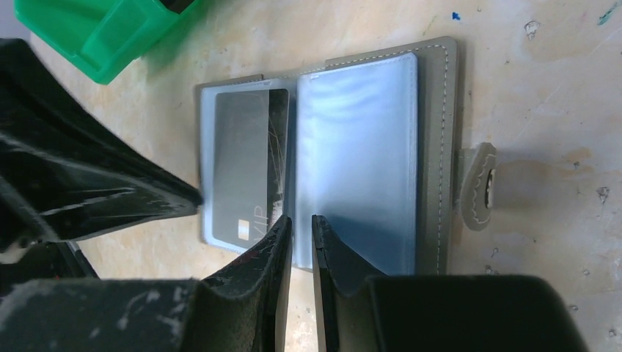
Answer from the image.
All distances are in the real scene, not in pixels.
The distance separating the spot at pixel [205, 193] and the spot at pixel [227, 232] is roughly 30 millimetres.
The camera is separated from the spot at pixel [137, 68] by 287 millimetres.
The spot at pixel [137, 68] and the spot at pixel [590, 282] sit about 337 millimetres from each other.
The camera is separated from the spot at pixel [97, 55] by 237 millimetres.
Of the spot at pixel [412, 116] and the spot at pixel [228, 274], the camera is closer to the spot at pixel [228, 274].
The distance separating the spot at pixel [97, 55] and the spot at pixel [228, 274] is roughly 241 millimetres.
